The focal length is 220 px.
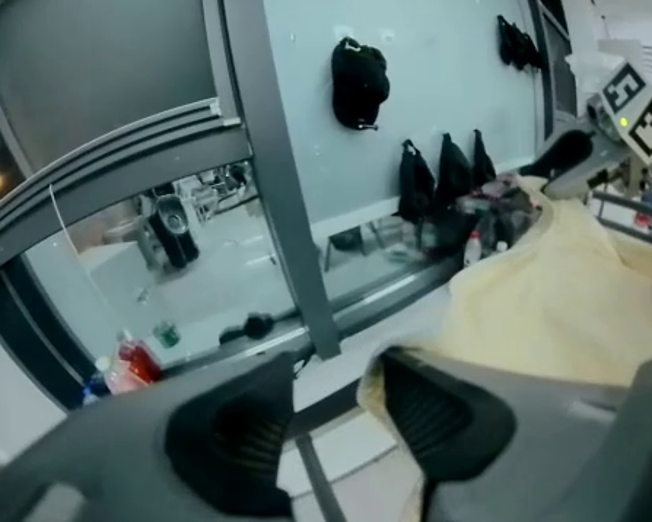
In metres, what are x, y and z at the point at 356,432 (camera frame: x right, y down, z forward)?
(0.077, 0.461, 0.514)

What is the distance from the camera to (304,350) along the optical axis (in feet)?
2.228

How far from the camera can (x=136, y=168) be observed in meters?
0.322

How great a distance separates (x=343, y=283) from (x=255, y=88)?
2.193 ft

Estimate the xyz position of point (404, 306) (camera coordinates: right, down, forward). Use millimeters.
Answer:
(299, 179, 809)

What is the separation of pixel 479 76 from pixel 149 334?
1.626 metres

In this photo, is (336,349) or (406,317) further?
(406,317)

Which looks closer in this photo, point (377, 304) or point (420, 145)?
point (420, 145)

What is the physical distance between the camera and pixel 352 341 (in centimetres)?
73.2

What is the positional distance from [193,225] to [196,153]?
0.284 metres

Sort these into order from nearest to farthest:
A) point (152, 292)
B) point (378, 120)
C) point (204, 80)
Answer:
1. point (204, 80)
2. point (378, 120)
3. point (152, 292)

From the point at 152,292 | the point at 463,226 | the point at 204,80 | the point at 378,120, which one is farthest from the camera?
the point at 463,226

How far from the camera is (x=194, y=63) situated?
0.328m

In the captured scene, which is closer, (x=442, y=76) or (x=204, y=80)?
(x=204, y=80)

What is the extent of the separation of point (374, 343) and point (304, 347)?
0.231 metres

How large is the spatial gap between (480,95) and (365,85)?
64.2 centimetres

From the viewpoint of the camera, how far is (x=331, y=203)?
0.596m

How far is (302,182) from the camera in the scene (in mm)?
543

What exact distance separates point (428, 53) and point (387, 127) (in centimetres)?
33.3

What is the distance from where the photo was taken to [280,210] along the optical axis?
437 mm

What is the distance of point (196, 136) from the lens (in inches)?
13.46

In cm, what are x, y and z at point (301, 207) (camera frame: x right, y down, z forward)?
(-5.3, -11.2, 45.2)

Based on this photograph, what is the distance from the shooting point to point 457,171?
64.6 cm
